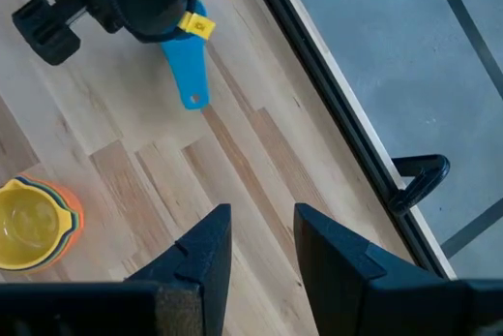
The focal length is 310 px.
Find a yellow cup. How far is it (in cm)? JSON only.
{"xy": [11, 230], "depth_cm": 29.6}
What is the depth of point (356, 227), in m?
0.397
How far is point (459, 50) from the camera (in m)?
1.507
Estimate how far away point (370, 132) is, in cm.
40.8
